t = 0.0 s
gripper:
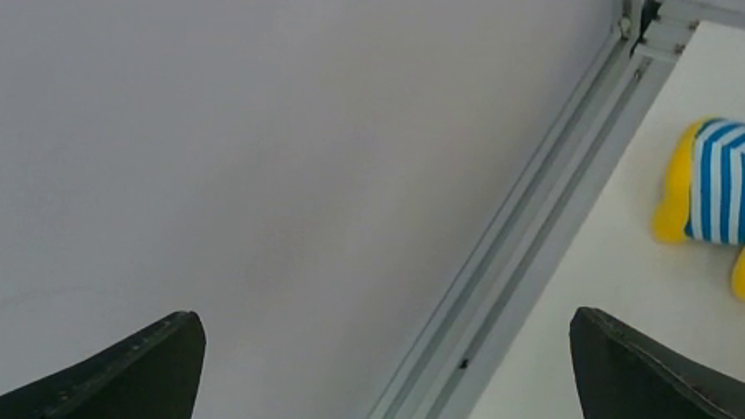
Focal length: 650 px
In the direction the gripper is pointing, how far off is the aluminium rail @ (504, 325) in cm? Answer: 19.2cm
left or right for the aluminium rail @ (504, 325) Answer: right
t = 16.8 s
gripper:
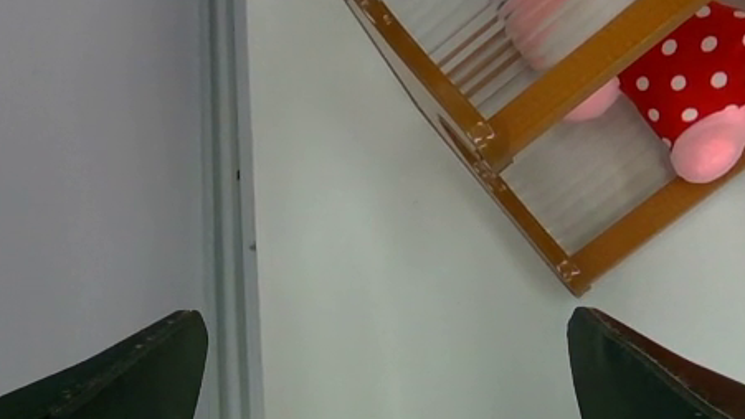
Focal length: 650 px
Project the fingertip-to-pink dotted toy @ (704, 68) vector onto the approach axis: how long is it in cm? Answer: 21.4cm
